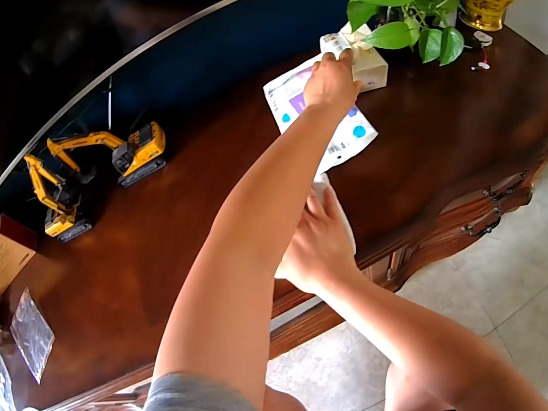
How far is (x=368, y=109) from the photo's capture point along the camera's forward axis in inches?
19.95

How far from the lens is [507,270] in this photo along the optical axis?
2.442 ft

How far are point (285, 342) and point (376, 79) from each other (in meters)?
0.663

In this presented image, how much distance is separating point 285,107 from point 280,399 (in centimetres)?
62.1

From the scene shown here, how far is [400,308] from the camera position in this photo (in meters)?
0.325

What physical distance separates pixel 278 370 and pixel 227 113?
0.726 meters

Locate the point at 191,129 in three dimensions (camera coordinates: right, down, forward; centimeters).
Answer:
(-17.5, -16.0, 62.2)

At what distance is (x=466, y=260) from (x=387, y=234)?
596mm

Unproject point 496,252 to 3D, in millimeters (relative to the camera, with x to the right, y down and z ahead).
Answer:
(696, 137, 784)

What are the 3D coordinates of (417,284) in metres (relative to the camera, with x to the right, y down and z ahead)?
(0.433, 0.237, 0.846)

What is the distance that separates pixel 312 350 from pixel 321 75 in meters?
0.751

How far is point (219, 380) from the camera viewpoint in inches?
7.43

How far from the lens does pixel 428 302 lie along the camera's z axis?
0.814 meters

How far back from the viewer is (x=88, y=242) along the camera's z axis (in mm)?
611

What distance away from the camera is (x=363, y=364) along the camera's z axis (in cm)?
75.2

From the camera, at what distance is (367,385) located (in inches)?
28.63

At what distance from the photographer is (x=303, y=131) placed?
35.9 cm

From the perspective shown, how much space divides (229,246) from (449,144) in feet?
1.495
